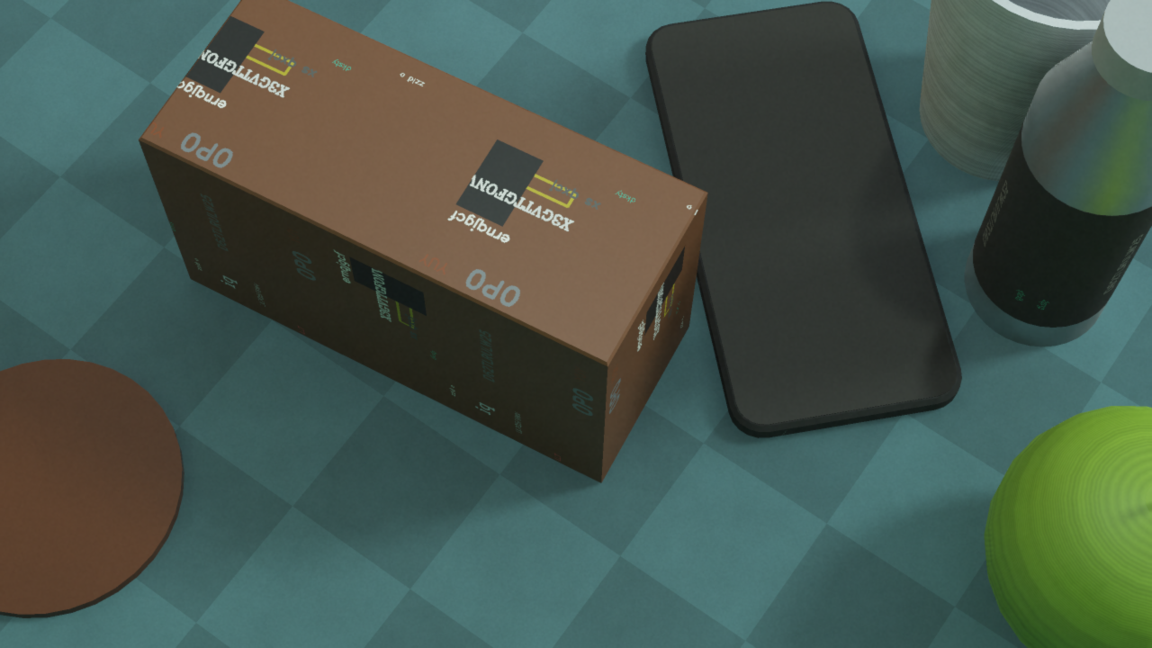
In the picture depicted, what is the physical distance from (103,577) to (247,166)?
140 millimetres

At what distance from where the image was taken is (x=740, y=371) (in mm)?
630

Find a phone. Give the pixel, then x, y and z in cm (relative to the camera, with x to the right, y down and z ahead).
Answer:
(801, 221), at (7.6, -3.5, 65.4)

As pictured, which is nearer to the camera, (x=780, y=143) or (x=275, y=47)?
(x=275, y=47)

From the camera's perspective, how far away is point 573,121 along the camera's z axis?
68.1 centimetres

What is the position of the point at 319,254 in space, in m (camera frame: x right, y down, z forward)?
(-0.076, -0.021, 0.575)

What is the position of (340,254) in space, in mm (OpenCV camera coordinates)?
(-69, -20, 567)

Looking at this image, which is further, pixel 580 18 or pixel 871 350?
pixel 580 18

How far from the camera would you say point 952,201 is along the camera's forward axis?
668 mm

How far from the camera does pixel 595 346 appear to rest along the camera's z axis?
1.776 feet

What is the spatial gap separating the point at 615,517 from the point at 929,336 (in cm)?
12.0

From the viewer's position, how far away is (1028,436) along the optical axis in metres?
0.630

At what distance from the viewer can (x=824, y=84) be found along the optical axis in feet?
2.225

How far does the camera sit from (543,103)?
0.684 metres

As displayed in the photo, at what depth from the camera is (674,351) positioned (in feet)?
2.097

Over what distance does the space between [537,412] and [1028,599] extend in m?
0.156

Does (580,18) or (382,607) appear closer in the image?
(382,607)

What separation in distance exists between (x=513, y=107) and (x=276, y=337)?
126 millimetres
